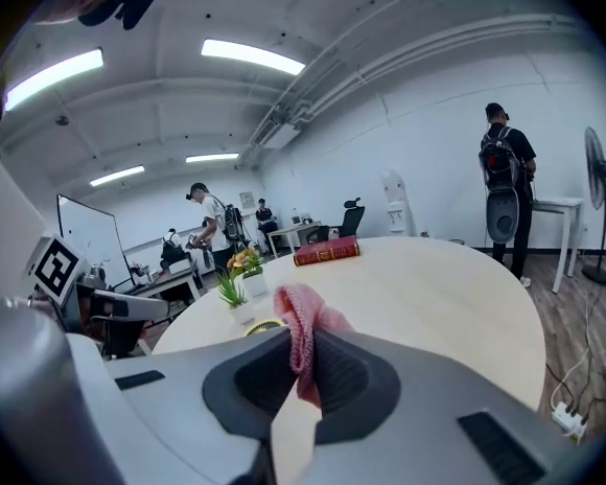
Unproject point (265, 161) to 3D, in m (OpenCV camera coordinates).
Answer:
(-1.231, -2.700, 4.894)

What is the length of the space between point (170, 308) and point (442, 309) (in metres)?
3.261

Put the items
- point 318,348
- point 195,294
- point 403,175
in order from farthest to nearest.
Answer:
point 403,175
point 195,294
point 318,348

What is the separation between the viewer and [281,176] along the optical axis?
4.474m

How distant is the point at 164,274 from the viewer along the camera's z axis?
4.906 ft

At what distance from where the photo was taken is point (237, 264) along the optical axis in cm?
45.3

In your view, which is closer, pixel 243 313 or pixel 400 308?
pixel 400 308

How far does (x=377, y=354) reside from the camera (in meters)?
0.060

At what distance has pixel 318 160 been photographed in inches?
131.94

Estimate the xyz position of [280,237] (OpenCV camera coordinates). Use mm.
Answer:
(-672, -141, 4703)

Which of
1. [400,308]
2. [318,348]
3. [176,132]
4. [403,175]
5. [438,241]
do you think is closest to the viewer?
[318,348]

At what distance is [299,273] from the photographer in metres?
0.589

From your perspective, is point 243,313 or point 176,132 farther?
point 176,132

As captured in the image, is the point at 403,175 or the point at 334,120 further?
the point at 334,120

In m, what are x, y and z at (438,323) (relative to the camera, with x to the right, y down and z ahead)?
(0.215, 0.127, 0.187)

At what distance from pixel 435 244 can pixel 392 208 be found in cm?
207.9

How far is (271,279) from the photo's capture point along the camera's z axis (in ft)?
1.972

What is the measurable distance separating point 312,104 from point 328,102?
40.0 cm

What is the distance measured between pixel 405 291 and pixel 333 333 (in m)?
0.299

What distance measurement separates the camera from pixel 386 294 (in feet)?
1.029

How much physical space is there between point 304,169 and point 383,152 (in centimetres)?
198.8

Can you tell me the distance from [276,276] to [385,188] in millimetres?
2446

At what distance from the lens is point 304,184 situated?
12.704 feet
